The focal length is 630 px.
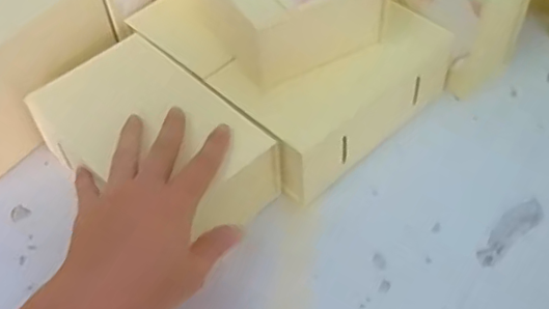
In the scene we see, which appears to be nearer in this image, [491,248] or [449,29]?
[491,248]

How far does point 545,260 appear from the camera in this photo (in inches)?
16.23

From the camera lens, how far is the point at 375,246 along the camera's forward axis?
424 millimetres

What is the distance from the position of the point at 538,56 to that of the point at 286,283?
29.9 cm

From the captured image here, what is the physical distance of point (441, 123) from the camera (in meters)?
0.486

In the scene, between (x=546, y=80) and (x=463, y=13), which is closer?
(x=463, y=13)

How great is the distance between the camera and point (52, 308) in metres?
0.312

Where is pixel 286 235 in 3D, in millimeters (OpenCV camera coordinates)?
(9, 56, 431)

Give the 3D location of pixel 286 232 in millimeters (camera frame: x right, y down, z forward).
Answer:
(9, 54, 433)

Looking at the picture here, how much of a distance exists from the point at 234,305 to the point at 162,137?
11.7cm

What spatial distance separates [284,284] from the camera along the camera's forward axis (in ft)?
1.335

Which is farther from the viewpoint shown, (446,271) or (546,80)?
(546,80)

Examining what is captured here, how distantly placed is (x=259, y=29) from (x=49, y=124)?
169 mm

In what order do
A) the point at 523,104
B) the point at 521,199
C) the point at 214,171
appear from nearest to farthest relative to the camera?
the point at 214,171 < the point at 521,199 < the point at 523,104

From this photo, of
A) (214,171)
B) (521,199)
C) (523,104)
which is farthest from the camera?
(523,104)

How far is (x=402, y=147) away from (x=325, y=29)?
0.112 metres

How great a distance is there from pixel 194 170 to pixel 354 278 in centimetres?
12.6

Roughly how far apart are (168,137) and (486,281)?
0.225 metres

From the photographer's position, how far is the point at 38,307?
0.313 m

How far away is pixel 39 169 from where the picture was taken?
48.0 centimetres

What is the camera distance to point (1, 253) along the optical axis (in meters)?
0.438

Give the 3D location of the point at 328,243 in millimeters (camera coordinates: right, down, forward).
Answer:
(37, 60, 427)

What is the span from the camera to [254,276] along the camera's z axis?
1.343ft
